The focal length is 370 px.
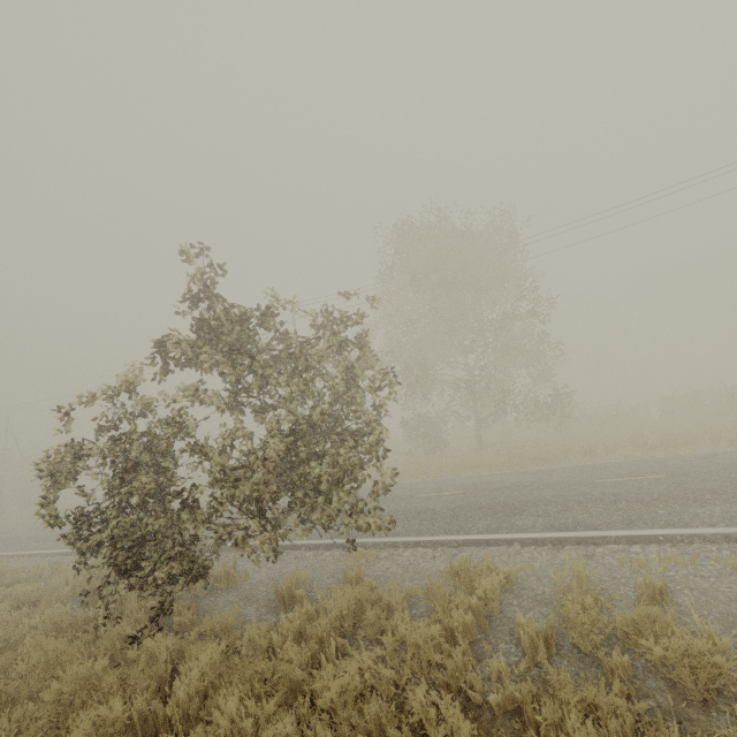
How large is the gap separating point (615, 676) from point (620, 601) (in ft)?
6.10

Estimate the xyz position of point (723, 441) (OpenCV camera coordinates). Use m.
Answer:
(11.73, 2.41, 12.16)

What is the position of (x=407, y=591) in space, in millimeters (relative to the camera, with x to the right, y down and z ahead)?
(548, 3165, 5234)

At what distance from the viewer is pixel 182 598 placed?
7.29 m

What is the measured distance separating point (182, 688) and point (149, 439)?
134 inches

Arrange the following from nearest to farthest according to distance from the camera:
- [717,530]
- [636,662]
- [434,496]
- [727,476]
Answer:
[636,662]
[717,530]
[727,476]
[434,496]

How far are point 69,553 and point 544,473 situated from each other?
16.7 metres

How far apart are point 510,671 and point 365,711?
1578mm

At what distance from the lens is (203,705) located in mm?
4172

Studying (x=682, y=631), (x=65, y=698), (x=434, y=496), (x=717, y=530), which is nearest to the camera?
(x=682, y=631)

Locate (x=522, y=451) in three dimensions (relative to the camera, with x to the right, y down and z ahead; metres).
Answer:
(6.79, 3.69, 16.27)

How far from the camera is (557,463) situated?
1444 centimetres

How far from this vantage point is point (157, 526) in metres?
5.49

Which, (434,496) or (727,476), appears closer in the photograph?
(727,476)

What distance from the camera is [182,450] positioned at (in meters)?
5.81

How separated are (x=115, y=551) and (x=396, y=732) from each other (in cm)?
444

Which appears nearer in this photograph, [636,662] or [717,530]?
[636,662]

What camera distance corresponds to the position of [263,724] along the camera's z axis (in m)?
3.44

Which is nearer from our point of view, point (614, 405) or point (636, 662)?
point (636, 662)

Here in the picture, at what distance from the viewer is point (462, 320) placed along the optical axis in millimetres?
20344

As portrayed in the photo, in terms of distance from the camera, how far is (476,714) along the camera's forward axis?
11.5 feet
